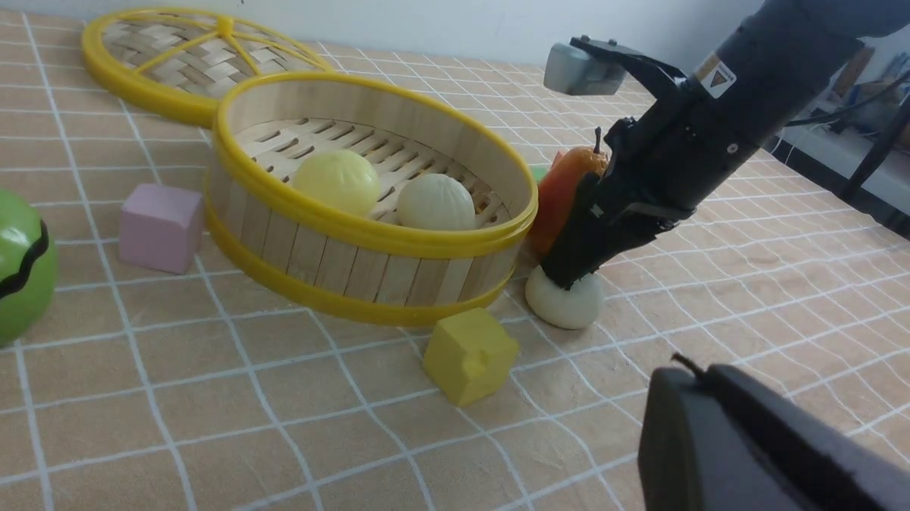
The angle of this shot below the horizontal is 31°.
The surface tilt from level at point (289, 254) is 88°.
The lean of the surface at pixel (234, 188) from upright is 3°.
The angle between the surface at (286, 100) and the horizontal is 90°.
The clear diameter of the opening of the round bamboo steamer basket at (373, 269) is 21.4 centimetres.
